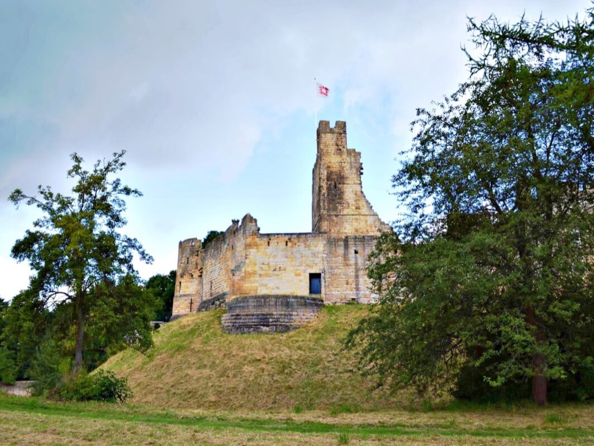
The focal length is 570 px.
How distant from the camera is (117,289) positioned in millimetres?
17634

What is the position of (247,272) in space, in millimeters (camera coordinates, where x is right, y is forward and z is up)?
(-2607, 29887, -2609)

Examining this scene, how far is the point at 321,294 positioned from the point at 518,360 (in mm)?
16299

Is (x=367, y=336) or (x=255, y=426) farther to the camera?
(x=367, y=336)

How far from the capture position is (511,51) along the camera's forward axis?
38.4ft

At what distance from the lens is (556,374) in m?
11.5

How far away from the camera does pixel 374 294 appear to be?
2897cm

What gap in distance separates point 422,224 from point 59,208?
1095cm

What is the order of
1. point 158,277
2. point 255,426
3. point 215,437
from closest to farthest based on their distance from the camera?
point 215,437
point 255,426
point 158,277

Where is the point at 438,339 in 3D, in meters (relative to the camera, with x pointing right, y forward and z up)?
(3.44, 13.80, -2.83)

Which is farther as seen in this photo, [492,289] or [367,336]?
[367,336]

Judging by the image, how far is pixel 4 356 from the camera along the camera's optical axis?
1299 inches

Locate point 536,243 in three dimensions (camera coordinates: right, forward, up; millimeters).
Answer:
(5337, 12656, -448)

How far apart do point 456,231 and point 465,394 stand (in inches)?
171

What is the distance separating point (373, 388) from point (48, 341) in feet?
31.4

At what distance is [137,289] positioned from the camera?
1773cm

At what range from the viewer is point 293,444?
26.6 ft

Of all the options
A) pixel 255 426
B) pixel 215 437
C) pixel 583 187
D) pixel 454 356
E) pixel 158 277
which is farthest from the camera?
pixel 158 277

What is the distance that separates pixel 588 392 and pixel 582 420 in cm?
248

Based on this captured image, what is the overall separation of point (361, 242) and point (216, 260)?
9.23 meters

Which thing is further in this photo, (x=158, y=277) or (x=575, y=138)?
(x=158, y=277)

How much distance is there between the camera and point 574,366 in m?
13.4

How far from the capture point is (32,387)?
1650 centimetres
